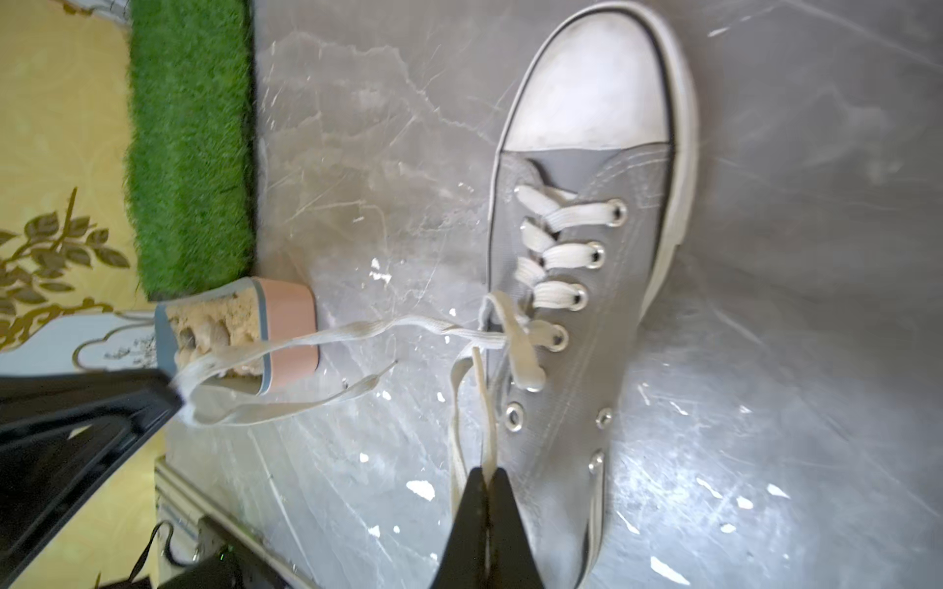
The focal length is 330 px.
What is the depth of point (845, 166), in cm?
12.2
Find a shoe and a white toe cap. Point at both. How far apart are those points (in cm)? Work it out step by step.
Shoe: at (597, 146), depth ≈ 12.6 cm
White toe cap: at (594, 101), depth ≈ 12.7 cm
Gap across the image ≈ 1.6 cm
Depth gap = 12.7 - 12.6 = 0.1 cm
Total distance = sqrt(gap across the image^2 + depth gap^2) = sqrt(1.6^2 + 0.1^2) = 1.6 cm
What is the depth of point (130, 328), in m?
0.534
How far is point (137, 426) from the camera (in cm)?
11.8
